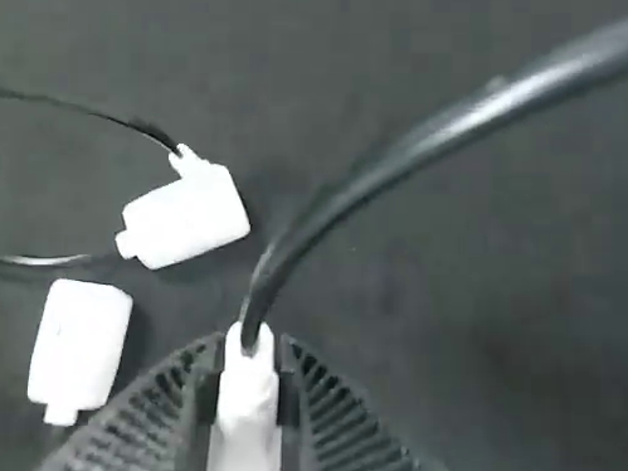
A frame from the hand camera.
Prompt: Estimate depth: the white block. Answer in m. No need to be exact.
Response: 0.23

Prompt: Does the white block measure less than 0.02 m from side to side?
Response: No.

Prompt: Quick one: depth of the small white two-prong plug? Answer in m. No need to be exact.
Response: 0.12

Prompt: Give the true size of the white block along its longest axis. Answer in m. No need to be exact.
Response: 0.06

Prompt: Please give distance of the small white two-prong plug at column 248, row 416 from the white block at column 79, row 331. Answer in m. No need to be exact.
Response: 0.14

